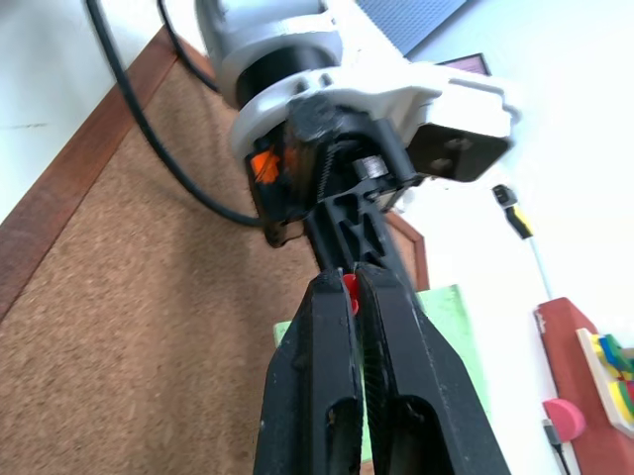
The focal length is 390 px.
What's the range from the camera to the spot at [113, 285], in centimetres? Approximately 15.4 cm.
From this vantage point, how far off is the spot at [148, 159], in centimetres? Approximately 19.2 cm.
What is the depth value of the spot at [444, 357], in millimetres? Approximately 66 mm.
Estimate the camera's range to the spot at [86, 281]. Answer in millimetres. Approximately 147 mm.
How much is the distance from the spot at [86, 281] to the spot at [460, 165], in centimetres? Approximately 15.7 cm.
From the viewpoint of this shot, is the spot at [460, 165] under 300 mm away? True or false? True.
